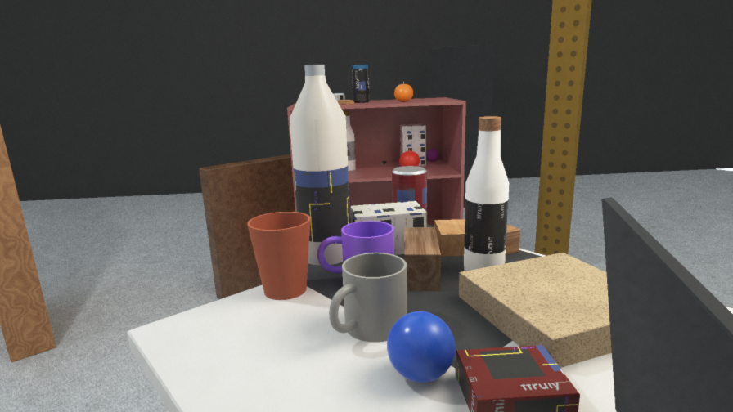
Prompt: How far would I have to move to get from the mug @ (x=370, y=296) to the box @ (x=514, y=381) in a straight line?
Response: around 0.170 m

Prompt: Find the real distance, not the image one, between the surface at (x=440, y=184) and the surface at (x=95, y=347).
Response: around 1.481 m

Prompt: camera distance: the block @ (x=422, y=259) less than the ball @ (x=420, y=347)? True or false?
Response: false

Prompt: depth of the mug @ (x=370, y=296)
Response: around 0.498 m

